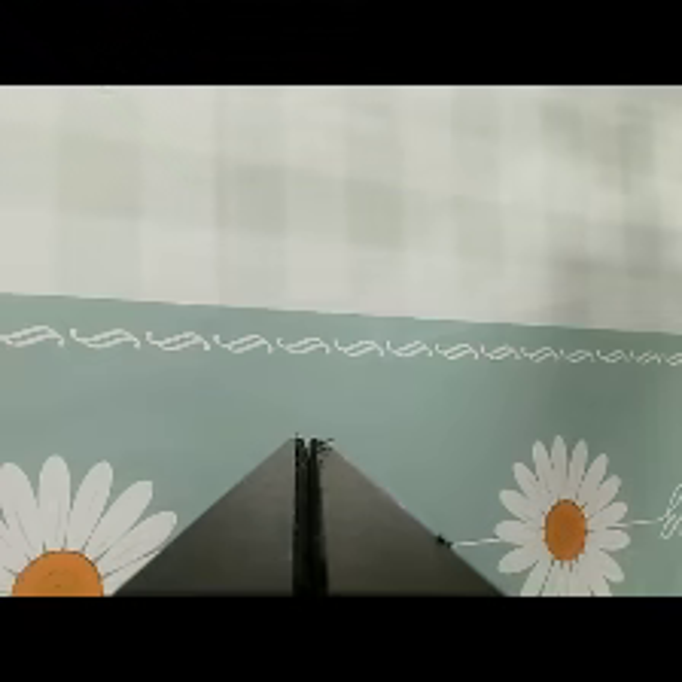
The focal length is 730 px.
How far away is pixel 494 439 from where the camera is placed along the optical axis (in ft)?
1.465

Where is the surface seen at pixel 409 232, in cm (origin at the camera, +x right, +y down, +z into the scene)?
(5.4, -7.1, 43.1)

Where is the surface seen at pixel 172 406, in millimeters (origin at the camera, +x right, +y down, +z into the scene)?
(-70, 26, 350)

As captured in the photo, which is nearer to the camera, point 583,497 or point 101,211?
point 101,211

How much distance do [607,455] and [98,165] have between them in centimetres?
36.9

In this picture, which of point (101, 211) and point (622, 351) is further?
point (622, 351)

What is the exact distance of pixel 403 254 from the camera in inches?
16.81

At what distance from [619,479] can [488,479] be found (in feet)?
0.382

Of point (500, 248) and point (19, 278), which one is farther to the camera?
point (500, 248)

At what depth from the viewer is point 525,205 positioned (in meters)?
0.480

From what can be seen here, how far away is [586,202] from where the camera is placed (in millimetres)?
509

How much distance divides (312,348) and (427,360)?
3.03 inches

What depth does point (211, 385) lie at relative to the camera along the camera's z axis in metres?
0.362

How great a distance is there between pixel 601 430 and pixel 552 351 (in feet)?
0.219

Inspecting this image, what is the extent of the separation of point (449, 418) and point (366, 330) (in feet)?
0.246

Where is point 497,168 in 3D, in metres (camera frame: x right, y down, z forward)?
(0.116, -0.118, 0.470)

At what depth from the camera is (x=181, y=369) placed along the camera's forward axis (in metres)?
0.355

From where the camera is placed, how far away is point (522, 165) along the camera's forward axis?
48.1cm

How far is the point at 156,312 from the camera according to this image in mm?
352

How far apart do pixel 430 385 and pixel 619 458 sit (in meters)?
0.166

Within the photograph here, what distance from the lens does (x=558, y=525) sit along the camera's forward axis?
0.465 m
